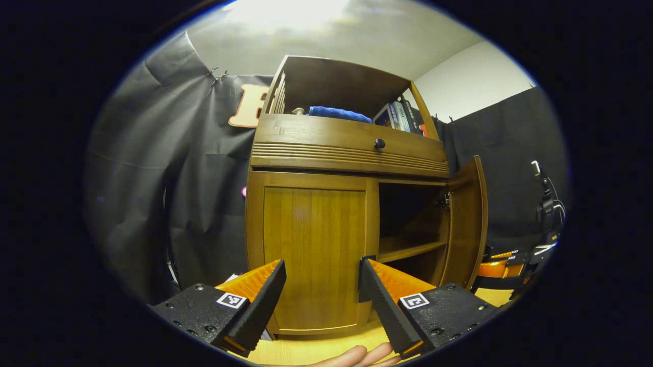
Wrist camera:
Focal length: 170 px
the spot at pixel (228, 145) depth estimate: 0.599 m
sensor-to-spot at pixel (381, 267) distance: 0.125 m
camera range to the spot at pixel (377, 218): 0.321 m
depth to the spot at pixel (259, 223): 0.266 m
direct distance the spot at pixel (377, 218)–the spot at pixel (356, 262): 0.113 m
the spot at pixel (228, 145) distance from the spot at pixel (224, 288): 0.689 m
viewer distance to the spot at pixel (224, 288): 0.076 m
